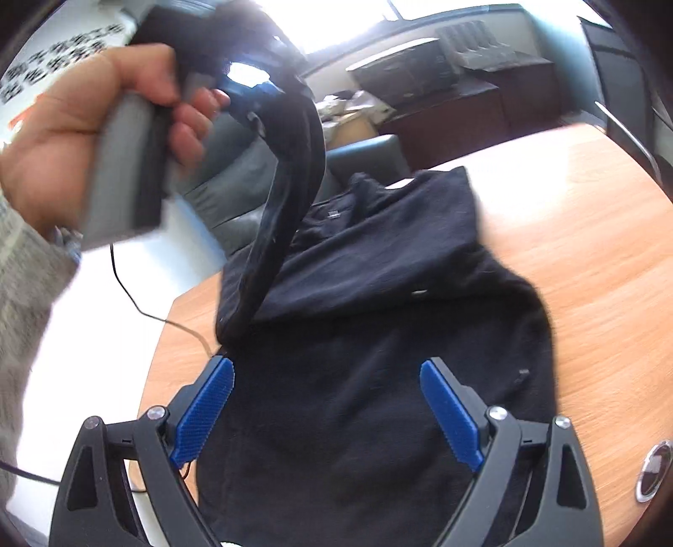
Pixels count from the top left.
Is it the case that the spot at pixel [292, 430] is closer to the camera than the spot at pixel [491, 342]?

Nope.

Depth estimate for the spot at pixel [337, 471], please. (in mm) No need to be exact.

215 millimeters.

Estimate the camera's range to the spot at pixel [125, 343]. (in mm) No need to be exact.

668 millimeters.

How far is it from the spot at pixel [337, 471] over to the spot at pixel [427, 312] (mm)? No need to be exact.

196 millimeters.

the depth at the spot at pixel [222, 472] (mm)? No need to be exact.

291 millimeters.

Which of the spot at pixel [121, 378] and the spot at pixel [427, 312] is at the greater distance from the camera?

The spot at pixel [121, 378].

